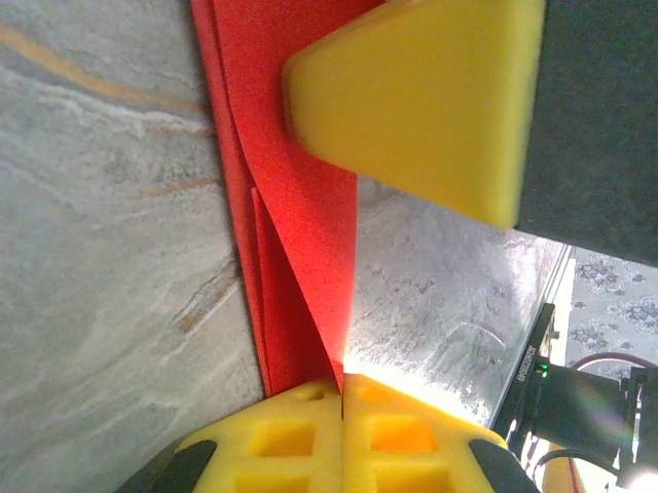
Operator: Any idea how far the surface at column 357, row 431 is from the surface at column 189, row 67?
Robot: around 6.3 centimetres
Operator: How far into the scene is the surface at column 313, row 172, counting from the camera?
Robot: around 8.2 centimetres
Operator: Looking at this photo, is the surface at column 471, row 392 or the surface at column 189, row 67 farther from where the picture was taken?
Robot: the surface at column 471, row 392
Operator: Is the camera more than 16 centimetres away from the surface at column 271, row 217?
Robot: no
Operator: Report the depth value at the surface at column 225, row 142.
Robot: around 6.6 centimetres
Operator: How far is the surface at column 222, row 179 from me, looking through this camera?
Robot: around 6.8 centimetres
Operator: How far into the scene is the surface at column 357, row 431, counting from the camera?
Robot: around 6.5 centimetres
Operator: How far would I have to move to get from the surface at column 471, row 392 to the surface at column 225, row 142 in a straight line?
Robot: around 20.2 centimetres
